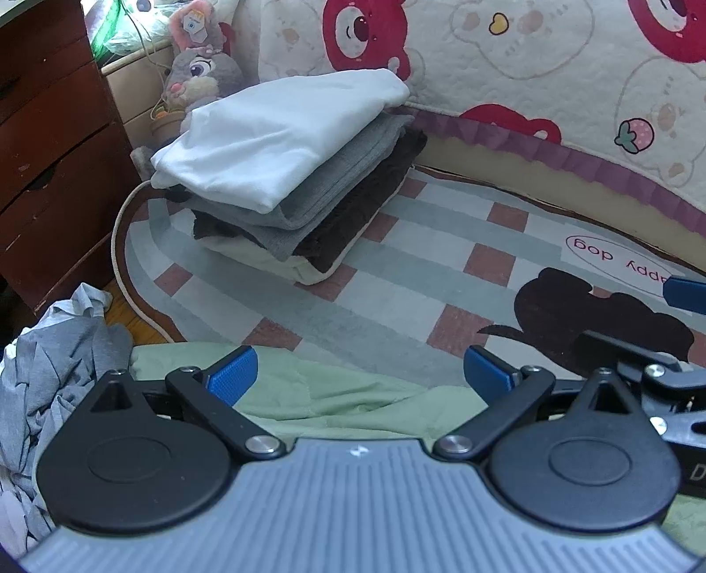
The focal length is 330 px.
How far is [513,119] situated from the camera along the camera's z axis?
1.600ft

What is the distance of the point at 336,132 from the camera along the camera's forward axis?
1.106ft

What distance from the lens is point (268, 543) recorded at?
1.37 inches

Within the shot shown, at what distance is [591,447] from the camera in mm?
47

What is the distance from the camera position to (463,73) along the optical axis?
19.00 inches

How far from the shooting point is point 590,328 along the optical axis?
1.217 ft

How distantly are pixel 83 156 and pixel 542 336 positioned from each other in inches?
31.15

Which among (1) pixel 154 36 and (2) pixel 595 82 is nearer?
(2) pixel 595 82

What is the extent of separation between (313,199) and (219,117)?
0.181 meters

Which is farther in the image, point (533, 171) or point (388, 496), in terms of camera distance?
point (533, 171)

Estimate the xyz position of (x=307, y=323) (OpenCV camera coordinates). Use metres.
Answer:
(-0.061, 0.062, 0.429)

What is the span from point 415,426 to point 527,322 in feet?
0.711

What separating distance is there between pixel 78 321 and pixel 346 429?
0.461 meters

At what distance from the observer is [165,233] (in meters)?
0.599

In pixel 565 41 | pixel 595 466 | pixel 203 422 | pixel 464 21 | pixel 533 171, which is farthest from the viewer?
pixel 533 171

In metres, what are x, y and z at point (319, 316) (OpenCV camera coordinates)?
(-0.047, 0.054, 0.437)

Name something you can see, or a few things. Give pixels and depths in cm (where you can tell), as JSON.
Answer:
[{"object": "pale green cloth", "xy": [327, 392], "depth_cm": 33.8}, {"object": "checked rug", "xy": [397, 282], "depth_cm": 46.4}, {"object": "crumpled grey garment", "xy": [49, 375]}, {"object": "white garment", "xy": [283, 132], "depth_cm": 31.8}]

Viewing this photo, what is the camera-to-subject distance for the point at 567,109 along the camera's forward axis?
41.4 centimetres
